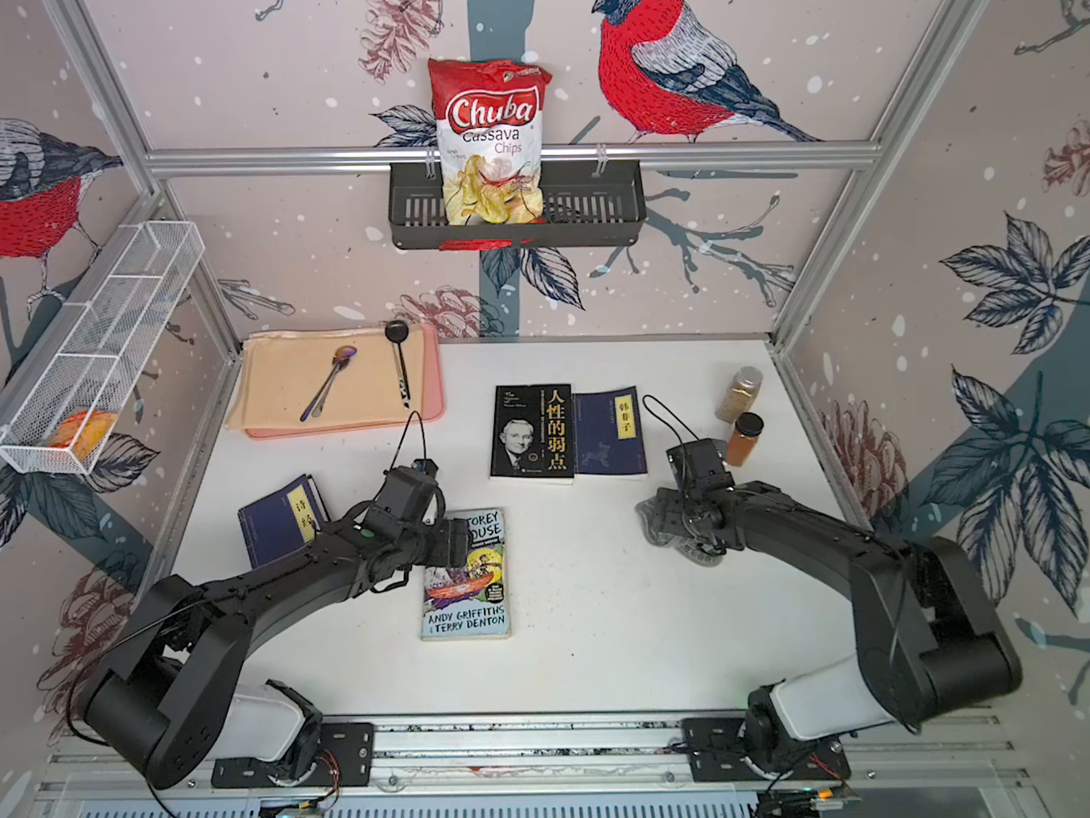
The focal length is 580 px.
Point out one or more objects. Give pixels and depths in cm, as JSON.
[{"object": "black portrait cover book", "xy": [534, 424], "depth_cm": 106.8}, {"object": "iridescent purple spoon", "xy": [313, 407], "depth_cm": 111.8}]
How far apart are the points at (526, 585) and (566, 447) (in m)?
0.259
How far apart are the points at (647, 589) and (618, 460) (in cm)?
22.8
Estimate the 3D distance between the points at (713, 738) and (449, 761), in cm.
34.6
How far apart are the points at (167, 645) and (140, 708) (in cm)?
6.0
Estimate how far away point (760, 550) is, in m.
0.633
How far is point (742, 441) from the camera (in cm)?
96.6
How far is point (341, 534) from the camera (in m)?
0.652
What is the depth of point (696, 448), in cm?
75.8
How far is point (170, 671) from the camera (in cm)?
46.6
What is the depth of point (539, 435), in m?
1.054
